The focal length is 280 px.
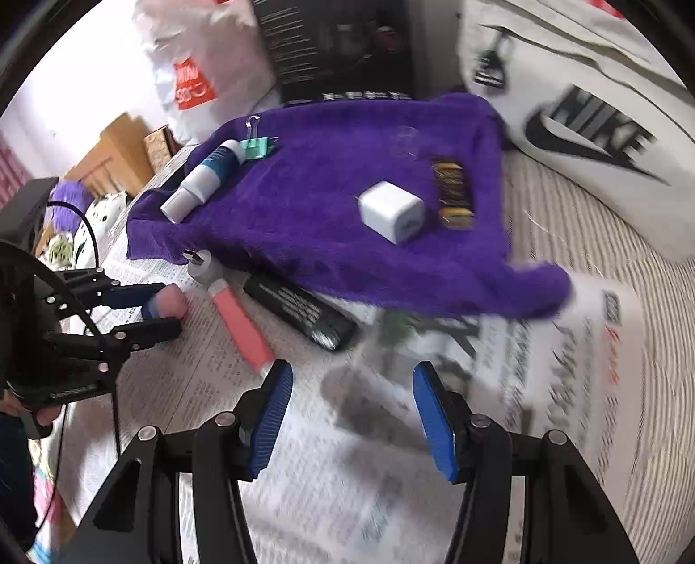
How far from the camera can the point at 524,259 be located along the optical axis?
150mm

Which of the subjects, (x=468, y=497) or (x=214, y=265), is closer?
(x=468, y=497)

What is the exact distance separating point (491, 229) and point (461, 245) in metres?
0.033

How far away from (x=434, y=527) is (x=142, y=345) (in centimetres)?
20.0

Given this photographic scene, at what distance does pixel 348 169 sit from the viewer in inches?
8.97

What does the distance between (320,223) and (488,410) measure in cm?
16.0

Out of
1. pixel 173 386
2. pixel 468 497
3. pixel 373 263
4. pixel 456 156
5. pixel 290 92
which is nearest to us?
pixel 468 497

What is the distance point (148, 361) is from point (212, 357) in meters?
0.067

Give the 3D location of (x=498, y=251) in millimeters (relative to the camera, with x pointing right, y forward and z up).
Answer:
(69, 113, 15)

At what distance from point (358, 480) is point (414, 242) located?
0.138 metres

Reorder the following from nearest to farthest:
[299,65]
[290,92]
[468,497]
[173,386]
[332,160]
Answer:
[468,497] → [173,386] → [332,160] → [299,65] → [290,92]

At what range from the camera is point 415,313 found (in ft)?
0.479

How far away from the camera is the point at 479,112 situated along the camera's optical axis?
0.638 feet

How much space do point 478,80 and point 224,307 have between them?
283mm

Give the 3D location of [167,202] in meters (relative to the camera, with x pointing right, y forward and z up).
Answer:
(-0.184, 0.230, 0.084)

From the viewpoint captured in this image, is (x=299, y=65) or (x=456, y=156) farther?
(x=299, y=65)

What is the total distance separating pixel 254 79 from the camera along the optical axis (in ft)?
1.038

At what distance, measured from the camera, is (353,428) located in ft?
0.390

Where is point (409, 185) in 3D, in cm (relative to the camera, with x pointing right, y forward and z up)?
(4.8, 20.0, 7.5)

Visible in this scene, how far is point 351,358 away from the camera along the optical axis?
141mm

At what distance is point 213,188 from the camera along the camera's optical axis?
0.248 m

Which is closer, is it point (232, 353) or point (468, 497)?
point (468, 497)

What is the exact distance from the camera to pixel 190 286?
0.198 m
